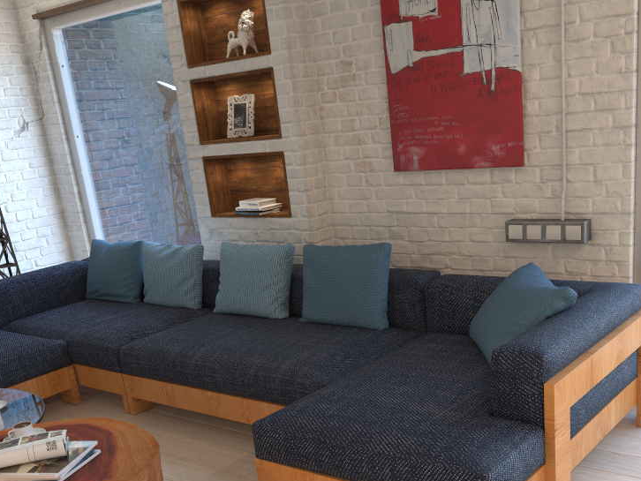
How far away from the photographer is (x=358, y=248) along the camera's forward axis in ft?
12.6

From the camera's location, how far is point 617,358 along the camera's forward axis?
2.91 m

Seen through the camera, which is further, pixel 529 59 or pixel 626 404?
pixel 529 59

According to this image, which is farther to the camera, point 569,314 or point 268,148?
point 268,148

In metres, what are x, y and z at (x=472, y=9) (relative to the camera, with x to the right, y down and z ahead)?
(0.71, -1.05, 3.76)

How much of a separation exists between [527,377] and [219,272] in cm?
254

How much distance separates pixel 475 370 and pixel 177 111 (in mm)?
3169

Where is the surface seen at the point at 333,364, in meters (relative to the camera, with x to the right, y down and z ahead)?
(0.05, 0.54, 3.33)

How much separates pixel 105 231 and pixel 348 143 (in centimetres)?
264

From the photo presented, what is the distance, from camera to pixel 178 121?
5.42m

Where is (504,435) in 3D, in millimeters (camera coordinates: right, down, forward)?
(598, 628, 2413)

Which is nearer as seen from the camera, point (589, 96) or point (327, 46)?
point (589, 96)

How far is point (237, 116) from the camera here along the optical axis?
479 cm

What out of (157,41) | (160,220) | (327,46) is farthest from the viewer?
(160,220)

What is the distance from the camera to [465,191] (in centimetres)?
399

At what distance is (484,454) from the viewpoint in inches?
90.8

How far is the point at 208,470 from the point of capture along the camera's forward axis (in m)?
3.33

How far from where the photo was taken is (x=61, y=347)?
14.2ft

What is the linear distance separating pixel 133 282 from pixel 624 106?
3.09 meters

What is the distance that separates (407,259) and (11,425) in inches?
87.4

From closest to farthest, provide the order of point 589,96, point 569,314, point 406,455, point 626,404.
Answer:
point 406,455 < point 569,314 < point 626,404 < point 589,96

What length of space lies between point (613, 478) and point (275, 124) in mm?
2833

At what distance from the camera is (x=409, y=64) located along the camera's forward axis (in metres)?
4.03
